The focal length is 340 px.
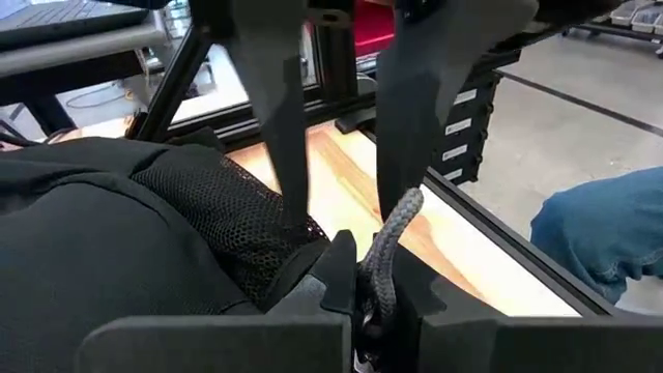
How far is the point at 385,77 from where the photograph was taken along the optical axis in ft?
0.462

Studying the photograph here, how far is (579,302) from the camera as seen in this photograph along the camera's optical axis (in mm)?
200

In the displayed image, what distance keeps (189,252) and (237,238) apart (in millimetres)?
24

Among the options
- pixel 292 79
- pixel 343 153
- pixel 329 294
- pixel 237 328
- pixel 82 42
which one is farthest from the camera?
pixel 82 42

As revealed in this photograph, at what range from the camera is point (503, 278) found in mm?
221

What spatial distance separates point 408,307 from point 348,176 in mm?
274

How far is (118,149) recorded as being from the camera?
0.660 feet

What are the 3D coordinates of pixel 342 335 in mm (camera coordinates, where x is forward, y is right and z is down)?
(34, 1, 15)

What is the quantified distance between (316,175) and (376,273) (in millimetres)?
268

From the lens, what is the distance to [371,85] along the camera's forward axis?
42.4 cm

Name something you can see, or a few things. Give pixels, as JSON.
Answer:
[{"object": "grey zipper cord", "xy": [392, 249]}]

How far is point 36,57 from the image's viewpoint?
54.7 cm

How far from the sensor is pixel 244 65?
0.328 ft

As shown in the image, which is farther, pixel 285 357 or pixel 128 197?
pixel 128 197

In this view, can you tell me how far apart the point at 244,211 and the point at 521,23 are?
14.2cm

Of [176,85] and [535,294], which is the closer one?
[535,294]

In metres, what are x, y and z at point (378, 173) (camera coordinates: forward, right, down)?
(0.138, 0.018, -0.007)

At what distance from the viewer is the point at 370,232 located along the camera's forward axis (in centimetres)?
27.0
